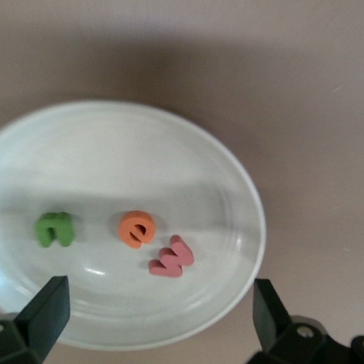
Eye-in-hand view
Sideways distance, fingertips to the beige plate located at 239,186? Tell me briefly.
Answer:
4.6 centimeters to the right to line up with the beige plate located at 239,186.
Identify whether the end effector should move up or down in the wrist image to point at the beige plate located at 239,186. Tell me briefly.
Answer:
Go up to aim at the beige plate located at 239,186.
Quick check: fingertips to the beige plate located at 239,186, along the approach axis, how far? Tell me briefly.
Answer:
Approx. 4.2 centimeters.
